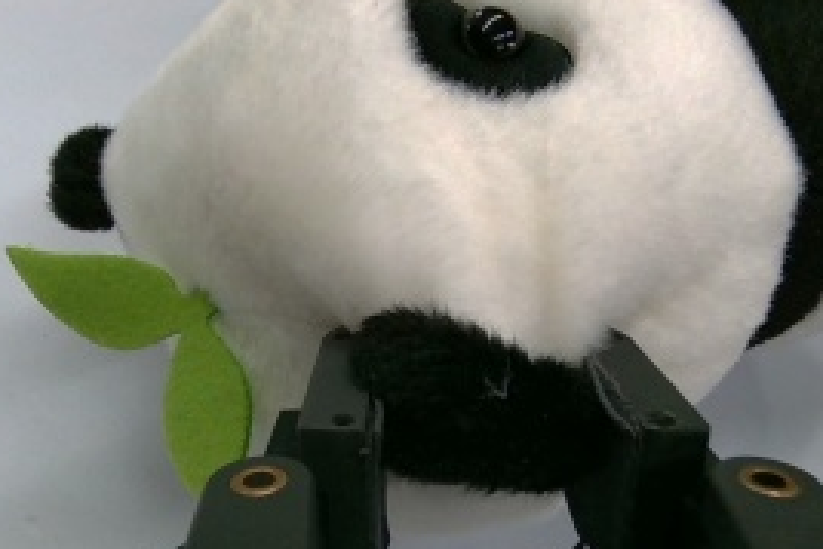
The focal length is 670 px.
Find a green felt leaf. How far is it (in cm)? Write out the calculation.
Location: (109, 292)
Endpoints: (107, 344), (113, 255)
Size in pixels = √((113 - 107)² + (344 - 255)²) = 89 px
Physical size ≈ 1.8 cm
Distance = focal length · physical size / size in pixels = 670 · 1.8 / 89 = 13.6 cm
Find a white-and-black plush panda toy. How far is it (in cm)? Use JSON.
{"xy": [483, 167], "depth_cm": 10.5}
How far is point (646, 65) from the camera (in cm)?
10.6
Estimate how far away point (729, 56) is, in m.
0.11
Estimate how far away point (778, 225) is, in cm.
11.6
